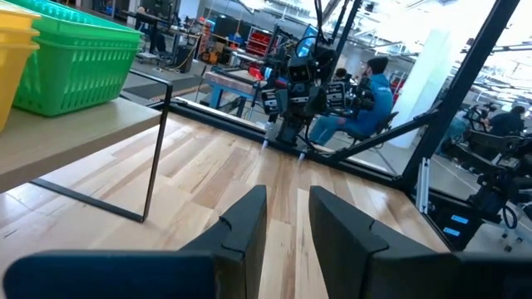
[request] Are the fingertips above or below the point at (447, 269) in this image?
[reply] In the image, the fingertips are above the point at (447, 269).
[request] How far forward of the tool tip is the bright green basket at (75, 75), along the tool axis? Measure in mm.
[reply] Still 103mm.
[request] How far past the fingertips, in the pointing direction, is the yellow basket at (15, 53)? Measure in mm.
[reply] Looks like 51mm.
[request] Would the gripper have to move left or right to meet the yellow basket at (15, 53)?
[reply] Left, no doubt.
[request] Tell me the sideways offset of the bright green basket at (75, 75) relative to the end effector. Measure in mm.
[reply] Probably 150mm left.
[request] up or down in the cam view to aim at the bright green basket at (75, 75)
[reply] Looks like up.
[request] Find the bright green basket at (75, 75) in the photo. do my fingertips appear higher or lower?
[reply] The fingertips are lower in the photo.
